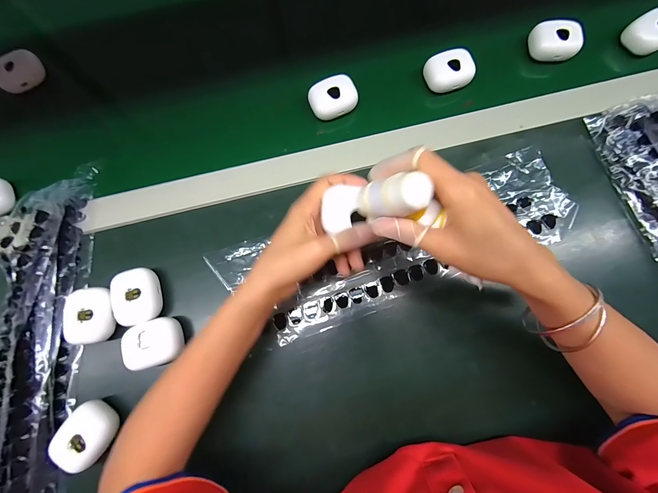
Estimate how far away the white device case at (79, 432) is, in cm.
28.5
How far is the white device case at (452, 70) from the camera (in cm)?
36.6
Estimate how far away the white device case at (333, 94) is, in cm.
36.4
